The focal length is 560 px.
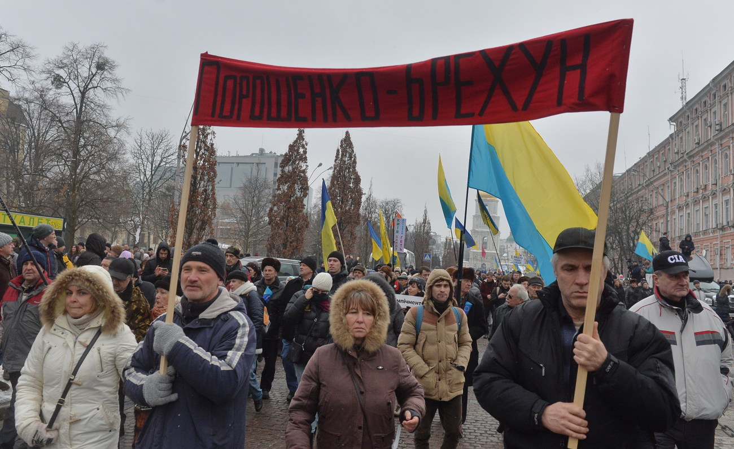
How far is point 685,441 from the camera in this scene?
4289 millimetres

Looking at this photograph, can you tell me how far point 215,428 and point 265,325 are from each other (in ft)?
16.8

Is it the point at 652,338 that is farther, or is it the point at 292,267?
the point at 292,267

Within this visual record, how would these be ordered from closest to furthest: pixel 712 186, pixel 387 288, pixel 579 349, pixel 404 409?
pixel 579 349 → pixel 404 409 → pixel 387 288 → pixel 712 186

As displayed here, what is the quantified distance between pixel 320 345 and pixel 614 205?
5336 cm

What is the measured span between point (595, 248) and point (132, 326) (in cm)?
479

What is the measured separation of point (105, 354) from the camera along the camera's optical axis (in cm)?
368

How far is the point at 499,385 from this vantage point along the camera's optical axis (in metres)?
2.49

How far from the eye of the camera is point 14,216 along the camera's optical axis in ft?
75.8

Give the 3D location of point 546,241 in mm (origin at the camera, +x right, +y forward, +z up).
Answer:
(1460, 4543, -138)

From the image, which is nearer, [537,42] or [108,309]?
[537,42]

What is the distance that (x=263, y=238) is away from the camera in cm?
6456

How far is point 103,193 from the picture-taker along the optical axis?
33.1 meters

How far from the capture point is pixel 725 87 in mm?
53469

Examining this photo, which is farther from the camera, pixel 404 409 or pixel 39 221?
pixel 39 221

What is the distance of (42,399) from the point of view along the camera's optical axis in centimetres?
359

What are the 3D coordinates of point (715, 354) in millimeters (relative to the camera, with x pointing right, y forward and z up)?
(2756, 4410, -1031)

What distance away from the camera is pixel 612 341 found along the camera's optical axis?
2.38 meters

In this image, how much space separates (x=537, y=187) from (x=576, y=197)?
448 mm

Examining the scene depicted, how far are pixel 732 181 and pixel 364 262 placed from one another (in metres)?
36.7

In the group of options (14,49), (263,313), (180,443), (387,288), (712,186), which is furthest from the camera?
(712,186)

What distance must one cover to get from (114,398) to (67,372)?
0.35 meters

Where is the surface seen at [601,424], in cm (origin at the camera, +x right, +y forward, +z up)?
(96, 229, -82)
